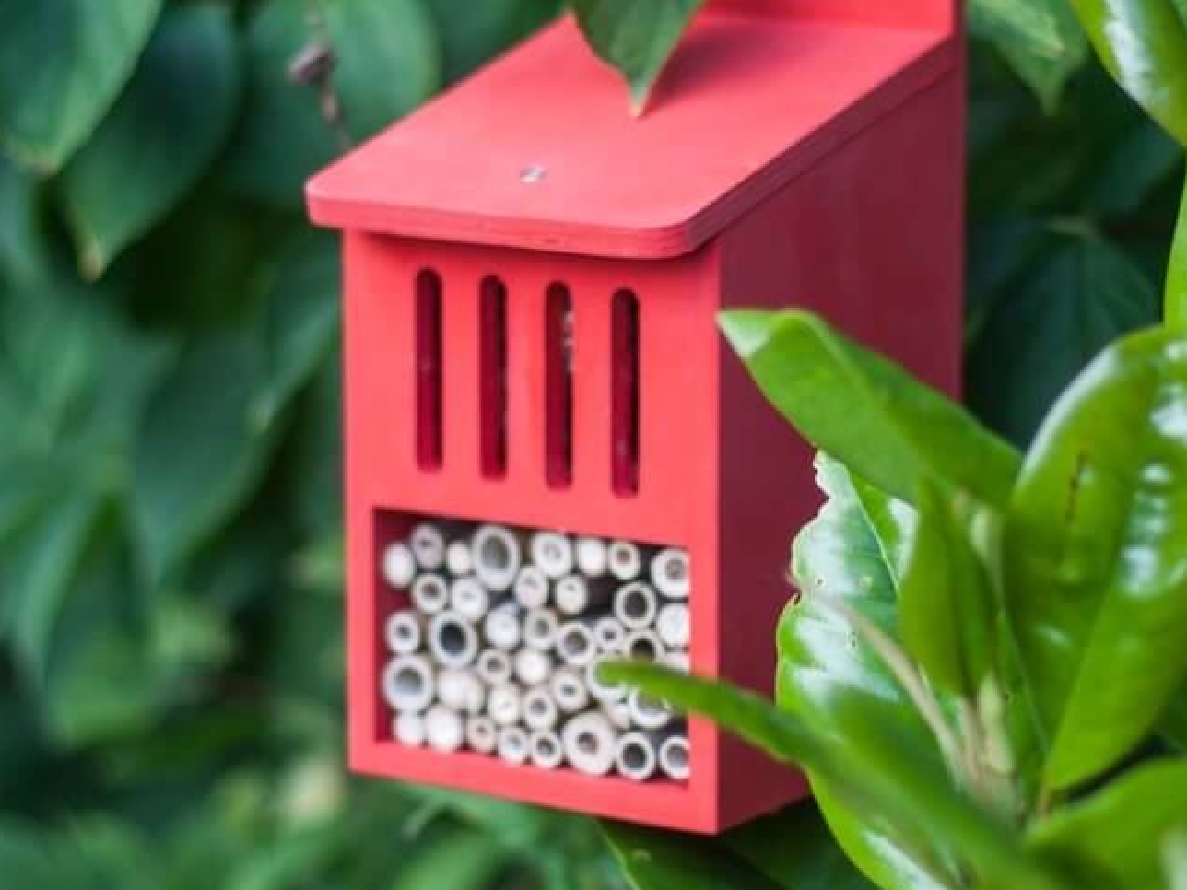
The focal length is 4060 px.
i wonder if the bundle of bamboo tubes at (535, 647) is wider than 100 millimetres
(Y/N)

N.

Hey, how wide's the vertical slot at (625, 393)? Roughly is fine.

7 millimetres.

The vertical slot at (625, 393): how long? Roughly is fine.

53 millimetres.

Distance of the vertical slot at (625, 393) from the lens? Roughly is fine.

1041 millimetres.

